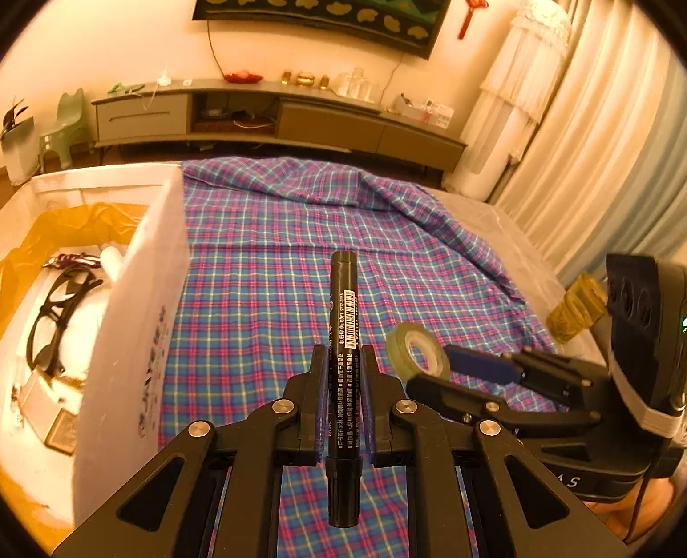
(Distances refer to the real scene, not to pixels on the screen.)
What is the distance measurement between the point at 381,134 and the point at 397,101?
419mm

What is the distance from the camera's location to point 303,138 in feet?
4.28

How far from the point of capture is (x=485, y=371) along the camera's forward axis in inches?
6.13

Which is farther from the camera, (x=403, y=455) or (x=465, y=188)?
(x=465, y=188)

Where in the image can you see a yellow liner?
(42, 232)

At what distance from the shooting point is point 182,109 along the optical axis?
3.328ft

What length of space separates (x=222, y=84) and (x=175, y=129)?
1.106 ft

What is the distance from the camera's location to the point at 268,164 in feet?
1.40

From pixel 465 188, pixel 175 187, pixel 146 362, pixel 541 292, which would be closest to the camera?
pixel 146 362

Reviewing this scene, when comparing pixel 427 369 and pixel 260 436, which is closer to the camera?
pixel 260 436

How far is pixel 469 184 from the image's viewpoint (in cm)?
162.8

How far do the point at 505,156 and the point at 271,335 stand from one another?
1.90 metres

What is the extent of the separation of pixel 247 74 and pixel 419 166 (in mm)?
1286

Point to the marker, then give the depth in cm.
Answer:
[343, 366], 11.1 cm

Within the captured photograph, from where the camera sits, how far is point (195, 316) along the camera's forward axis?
0.24 meters

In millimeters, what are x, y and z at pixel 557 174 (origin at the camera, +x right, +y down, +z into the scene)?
(1344, -660, 1241)

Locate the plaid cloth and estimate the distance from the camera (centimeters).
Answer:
(264, 263), 30.6 centimeters

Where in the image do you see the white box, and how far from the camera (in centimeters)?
(135, 326), 12.7 centimeters

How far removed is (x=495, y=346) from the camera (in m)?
0.31

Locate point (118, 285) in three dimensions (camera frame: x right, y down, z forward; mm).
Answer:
(-116, 3, 107)

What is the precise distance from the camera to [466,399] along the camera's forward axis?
0.12 metres
